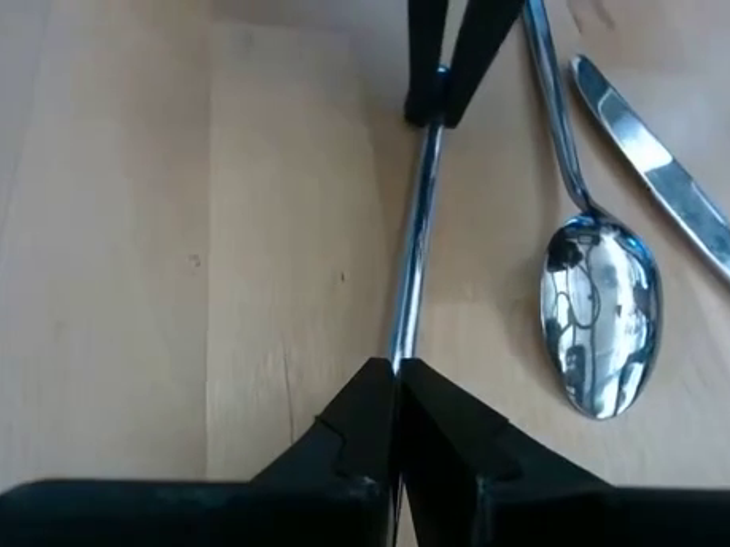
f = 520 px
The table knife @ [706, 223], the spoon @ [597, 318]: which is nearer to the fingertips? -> the spoon
